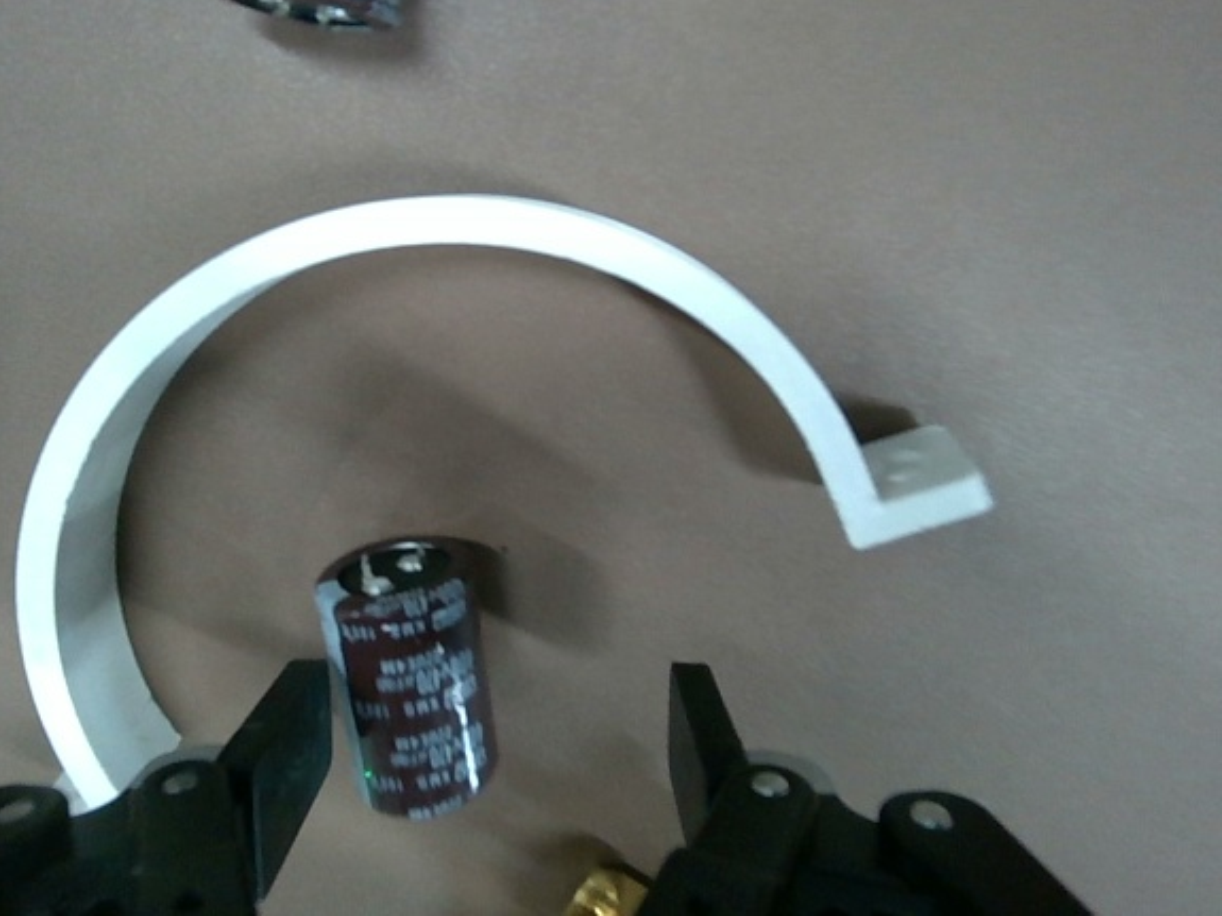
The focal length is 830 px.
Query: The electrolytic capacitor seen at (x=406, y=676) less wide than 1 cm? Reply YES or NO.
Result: NO
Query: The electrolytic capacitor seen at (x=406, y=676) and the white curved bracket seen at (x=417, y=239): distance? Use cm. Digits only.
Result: 7.6
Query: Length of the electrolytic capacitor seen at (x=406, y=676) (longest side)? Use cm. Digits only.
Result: 5.2
